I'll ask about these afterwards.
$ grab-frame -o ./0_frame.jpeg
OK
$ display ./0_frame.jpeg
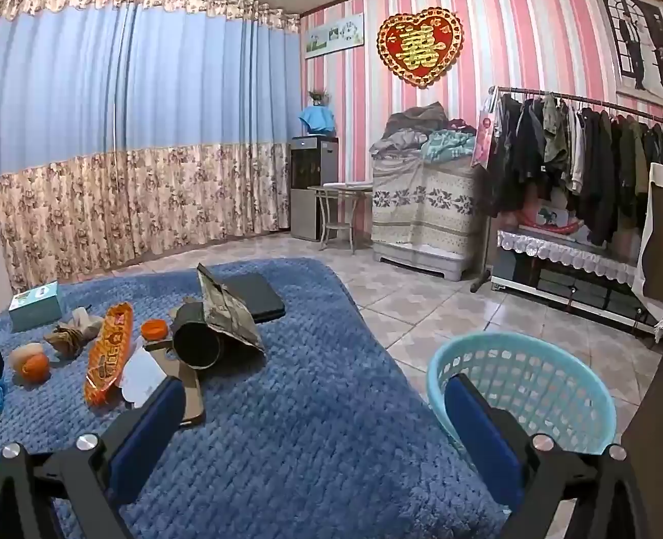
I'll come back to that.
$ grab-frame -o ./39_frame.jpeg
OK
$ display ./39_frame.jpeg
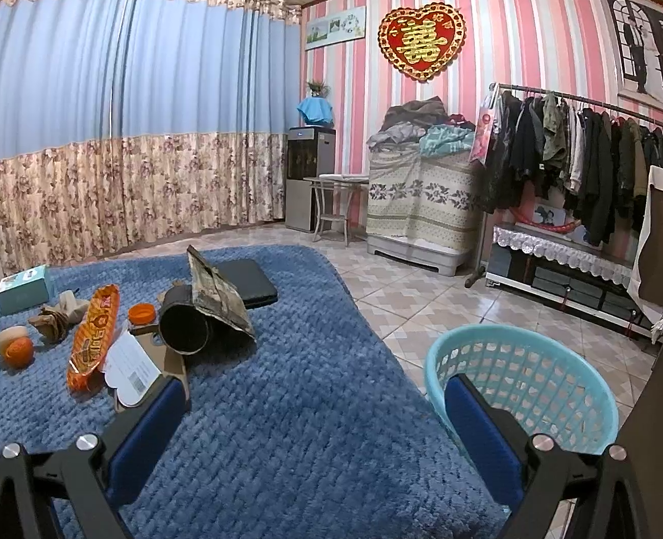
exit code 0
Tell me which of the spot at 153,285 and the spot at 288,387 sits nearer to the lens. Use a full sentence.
Depth-wise, of the spot at 153,285 and the spot at 288,387, the nearer is the spot at 288,387.
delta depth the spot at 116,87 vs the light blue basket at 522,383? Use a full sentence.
Along the optical axis, the spot at 116,87 is offset behind the light blue basket at 522,383 by 134.7 cm.
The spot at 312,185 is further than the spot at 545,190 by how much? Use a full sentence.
The distance from the camera to the spot at 312,185 exceeds that to the spot at 545,190 by 111.4 cm.
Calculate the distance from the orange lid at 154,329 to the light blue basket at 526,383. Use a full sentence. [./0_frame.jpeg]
The orange lid at 154,329 and the light blue basket at 526,383 sit about 53.3 cm from each other.
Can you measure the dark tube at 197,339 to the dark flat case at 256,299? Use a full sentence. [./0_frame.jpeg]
The vector from the dark tube at 197,339 to the dark flat case at 256,299 has a length of 15.9 cm.
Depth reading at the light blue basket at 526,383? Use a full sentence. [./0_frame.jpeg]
The distance from the camera to the light blue basket at 526,383 is 37.0 cm.
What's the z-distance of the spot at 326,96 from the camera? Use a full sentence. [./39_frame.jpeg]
As far as I can tell, the spot at 326,96 is 285.3 cm from the camera.
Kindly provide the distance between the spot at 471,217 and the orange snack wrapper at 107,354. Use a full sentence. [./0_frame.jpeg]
A straight line from the spot at 471,217 to the orange snack wrapper at 107,354 would be 206.6 cm long.
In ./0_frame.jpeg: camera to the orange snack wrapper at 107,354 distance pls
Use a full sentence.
The range from the camera to the orange snack wrapper at 107,354 is 29.3 cm.
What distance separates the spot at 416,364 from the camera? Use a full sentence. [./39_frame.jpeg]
The estimated depth of the spot at 416,364 from the camera is 112.0 cm.
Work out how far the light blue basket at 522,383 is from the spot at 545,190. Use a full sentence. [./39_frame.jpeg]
As the crow flies, the light blue basket at 522,383 to the spot at 545,190 is 196.1 cm.
